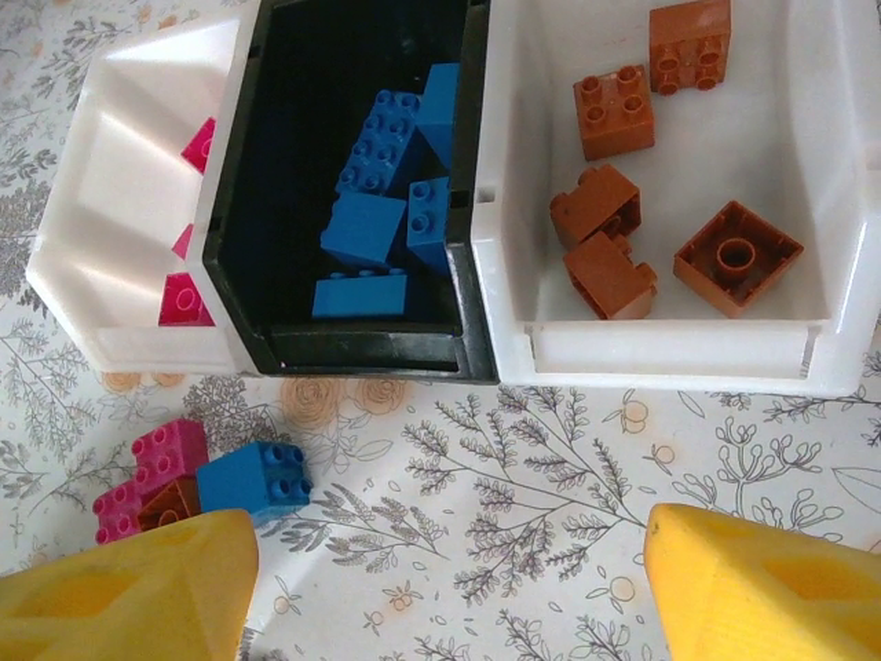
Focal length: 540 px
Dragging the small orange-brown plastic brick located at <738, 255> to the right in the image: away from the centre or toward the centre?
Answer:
away from the centre
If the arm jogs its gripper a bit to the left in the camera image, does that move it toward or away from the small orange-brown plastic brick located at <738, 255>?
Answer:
away from
